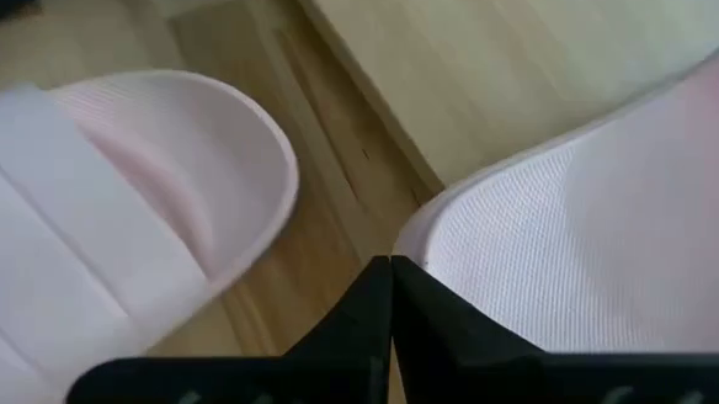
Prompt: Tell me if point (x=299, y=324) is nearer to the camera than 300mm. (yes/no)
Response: yes

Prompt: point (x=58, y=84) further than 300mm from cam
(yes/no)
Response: no

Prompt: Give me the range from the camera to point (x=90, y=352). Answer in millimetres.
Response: 131

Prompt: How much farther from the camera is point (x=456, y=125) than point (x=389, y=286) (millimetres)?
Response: 119

